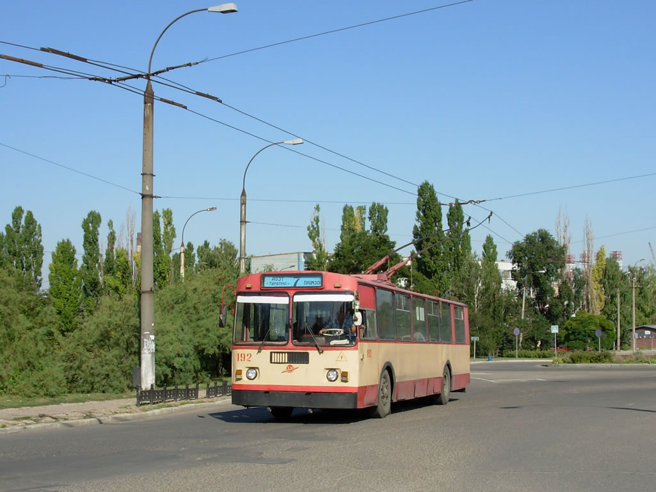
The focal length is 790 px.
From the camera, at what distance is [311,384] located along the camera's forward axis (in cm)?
1471

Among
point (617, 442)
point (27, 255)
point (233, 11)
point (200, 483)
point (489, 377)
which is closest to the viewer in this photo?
point (200, 483)

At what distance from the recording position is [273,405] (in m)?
14.9

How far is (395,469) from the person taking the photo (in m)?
9.44

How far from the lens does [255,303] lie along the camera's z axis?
15.3 m

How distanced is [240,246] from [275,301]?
43.2 feet

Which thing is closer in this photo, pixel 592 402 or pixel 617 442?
pixel 617 442

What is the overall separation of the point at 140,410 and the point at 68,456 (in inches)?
279

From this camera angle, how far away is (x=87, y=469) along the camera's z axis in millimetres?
9242

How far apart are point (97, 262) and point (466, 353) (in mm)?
45973

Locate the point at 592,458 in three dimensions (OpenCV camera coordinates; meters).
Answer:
(3.53, 2.84, 10.62)

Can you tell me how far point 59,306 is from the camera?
59.4 metres

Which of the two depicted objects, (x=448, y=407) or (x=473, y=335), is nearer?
(x=448, y=407)

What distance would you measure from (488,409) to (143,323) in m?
8.58

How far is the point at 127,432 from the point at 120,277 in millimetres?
51626

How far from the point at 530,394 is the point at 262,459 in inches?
649

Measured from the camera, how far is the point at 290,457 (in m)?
10.4

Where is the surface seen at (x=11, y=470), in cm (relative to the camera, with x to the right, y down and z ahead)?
(-365, 258, 915)

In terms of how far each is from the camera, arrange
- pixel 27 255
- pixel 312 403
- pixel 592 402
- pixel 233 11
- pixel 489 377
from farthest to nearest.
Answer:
pixel 27 255
pixel 489 377
pixel 592 402
pixel 233 11
pixel 312 403

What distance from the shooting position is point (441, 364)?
2139 centimetres

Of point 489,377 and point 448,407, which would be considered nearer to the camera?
point 448,407

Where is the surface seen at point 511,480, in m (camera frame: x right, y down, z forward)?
(2.03, 2.59, 8.78)

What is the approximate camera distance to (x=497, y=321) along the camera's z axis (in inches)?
3071
